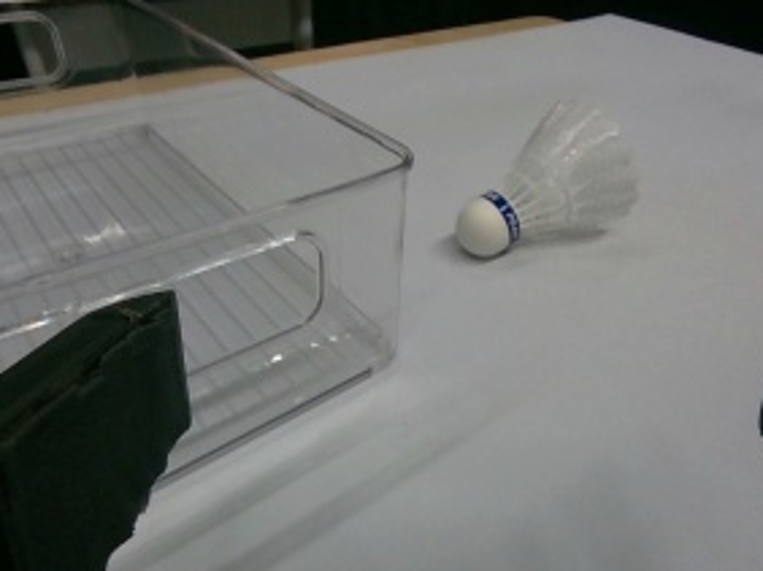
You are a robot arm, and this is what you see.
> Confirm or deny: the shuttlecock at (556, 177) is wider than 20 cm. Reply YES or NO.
NO
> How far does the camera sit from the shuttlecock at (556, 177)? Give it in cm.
I'd estimate 26.1 cm.
